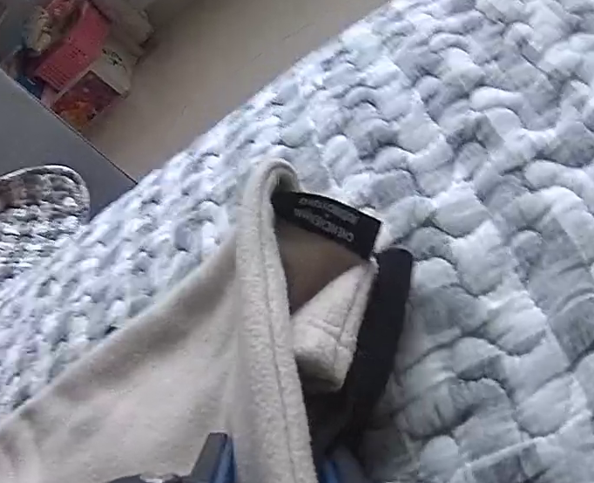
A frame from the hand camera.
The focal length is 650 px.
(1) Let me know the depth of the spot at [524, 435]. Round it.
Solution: 16 cm
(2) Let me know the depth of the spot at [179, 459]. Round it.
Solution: 18 cm
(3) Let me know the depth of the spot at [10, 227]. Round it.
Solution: 66 cm
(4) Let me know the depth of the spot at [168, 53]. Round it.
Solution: 194 cm
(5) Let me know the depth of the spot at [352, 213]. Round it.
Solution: 18 cm
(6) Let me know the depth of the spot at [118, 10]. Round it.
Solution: 199 cm
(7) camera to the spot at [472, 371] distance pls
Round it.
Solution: 18 cm
